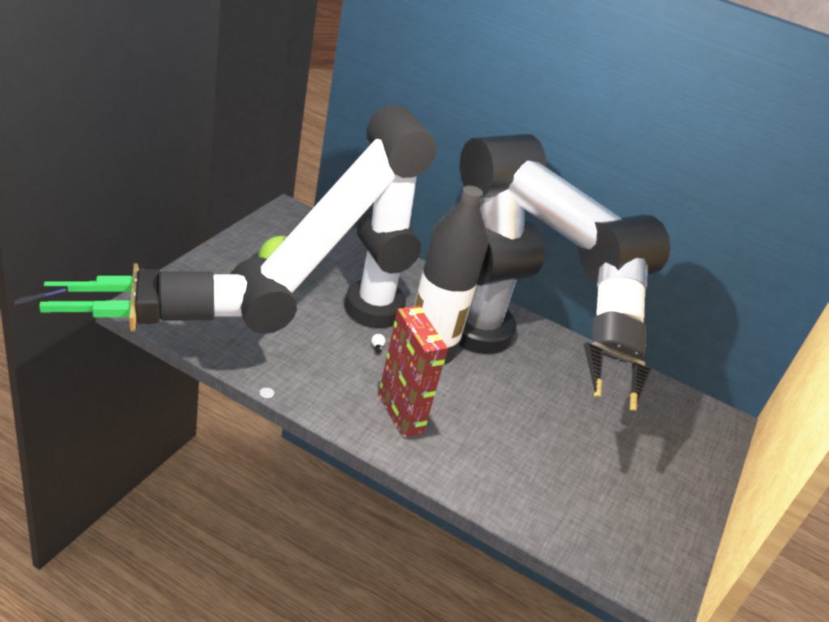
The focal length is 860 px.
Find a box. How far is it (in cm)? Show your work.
Location: (411, 371)
Edge pixels: (399, 431), (425, 315)
Size in pixels = sqrt((425 - 399)**2 + (431 - 315)**2) = 119 px
Physical size ~ 18.5 cm
Distance = focal length * physical size / size in pixels = 860 * 18.5 / 119 = 133.7 cm
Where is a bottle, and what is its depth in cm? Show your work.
Location: (453, 268)
Edge pixels: (424, 265), (476, 280)
Size in pixels = sqrt((476 - 424)**2 + (280 - 265)**2) = 54 px
Physical size ~ 8.4 cm
Distance = focal length * physical size / size in pixels = 860 * 8.4 / 54 = 133.8 cm
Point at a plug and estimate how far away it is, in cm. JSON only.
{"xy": [37, 297], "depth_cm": 119.4}
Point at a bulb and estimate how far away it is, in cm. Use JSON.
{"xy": [378, 342], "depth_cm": 141.7}
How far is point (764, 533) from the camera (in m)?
0.972
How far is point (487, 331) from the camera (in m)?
1.469
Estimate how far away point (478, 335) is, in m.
1.455
